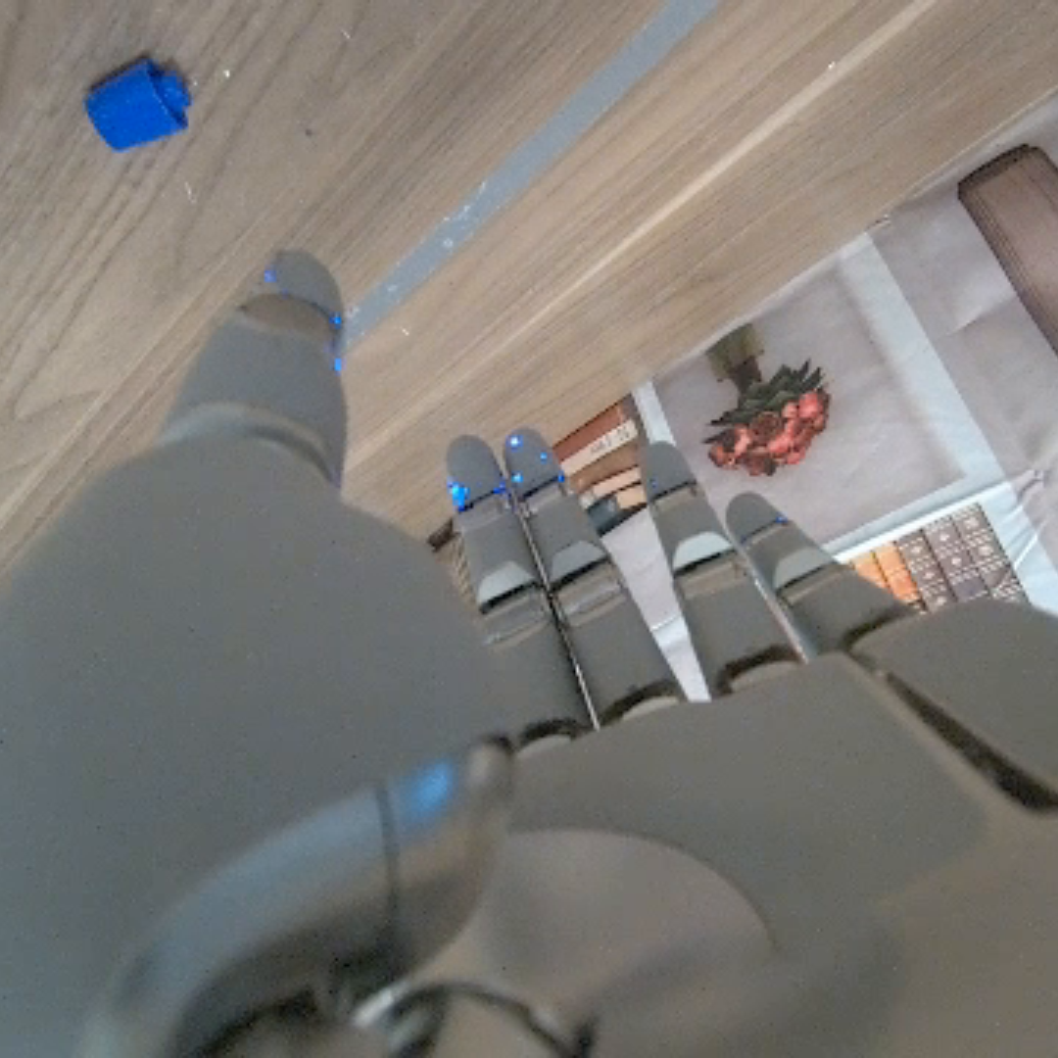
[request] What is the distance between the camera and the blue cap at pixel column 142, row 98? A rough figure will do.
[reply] Roughly 20cm
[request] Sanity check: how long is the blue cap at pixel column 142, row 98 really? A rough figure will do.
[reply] Roughly 3cm
